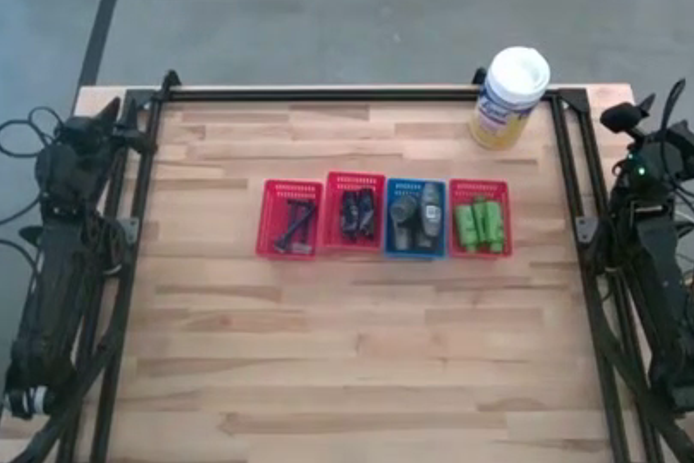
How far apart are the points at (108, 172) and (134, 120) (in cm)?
10.6
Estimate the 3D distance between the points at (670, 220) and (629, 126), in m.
0.166
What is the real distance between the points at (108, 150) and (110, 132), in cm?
7.7
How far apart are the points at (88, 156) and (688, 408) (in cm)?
101.0
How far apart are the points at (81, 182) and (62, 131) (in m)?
0.099
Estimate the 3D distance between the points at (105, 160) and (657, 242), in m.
0.900
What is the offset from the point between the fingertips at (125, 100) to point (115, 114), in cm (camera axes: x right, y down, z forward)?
-1.9, 2.5, 0.1
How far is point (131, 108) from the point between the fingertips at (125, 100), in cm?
3.6
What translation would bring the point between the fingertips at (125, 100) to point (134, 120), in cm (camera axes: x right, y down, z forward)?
2.2, 3.9, -1.8
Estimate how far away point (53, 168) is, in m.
0.822
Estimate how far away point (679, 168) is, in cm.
81.1
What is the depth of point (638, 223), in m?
0.852
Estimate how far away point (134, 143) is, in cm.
90.6
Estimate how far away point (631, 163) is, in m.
0.905
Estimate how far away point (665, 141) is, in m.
0.855
